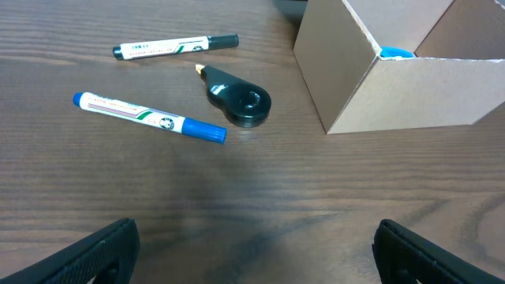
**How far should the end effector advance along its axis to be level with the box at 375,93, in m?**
Still 0.135 m.

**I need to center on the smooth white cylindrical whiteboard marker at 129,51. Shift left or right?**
Left for the smooth white cylindrical whiteboard marker at 129,51.

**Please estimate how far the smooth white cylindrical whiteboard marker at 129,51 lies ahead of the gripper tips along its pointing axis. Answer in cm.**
Roughly 21.2 cm ahead of the tips.

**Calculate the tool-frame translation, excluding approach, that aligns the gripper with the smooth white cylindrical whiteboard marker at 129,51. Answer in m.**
The in-plane displacement from the gripper axis to the smooth white cylindrical whiteboard marker at 129,51 amounts to 0.132 m to the left and 0.040 m up.

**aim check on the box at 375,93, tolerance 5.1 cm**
no

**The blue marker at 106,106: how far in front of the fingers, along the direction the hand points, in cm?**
Estimated 14.5 cm.

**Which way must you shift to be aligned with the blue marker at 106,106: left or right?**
My answer: left.

